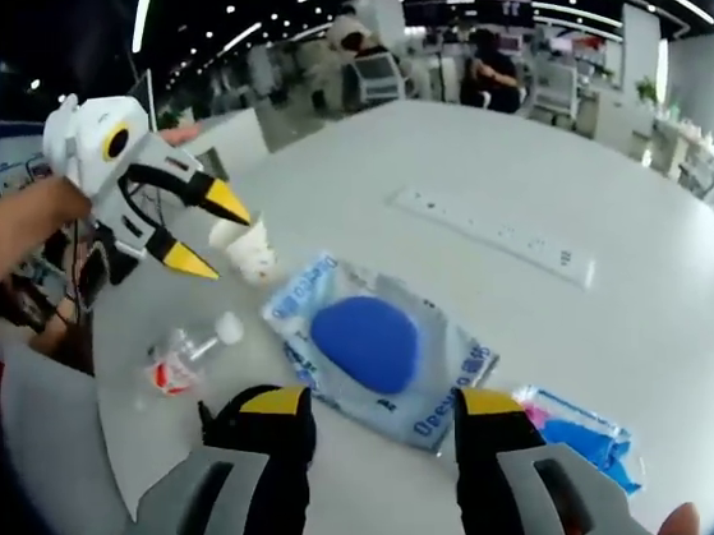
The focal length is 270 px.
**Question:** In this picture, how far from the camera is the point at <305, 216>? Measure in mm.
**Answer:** 413 millimetres

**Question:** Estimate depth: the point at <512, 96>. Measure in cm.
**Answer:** 159.2 centimetres

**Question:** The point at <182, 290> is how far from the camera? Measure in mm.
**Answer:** 357 millimetres

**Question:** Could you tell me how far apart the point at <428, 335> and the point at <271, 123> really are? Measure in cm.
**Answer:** 461.0 centimetres

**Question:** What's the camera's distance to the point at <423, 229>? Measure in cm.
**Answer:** 33.6 centimetres

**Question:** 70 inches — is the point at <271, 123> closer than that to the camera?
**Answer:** no

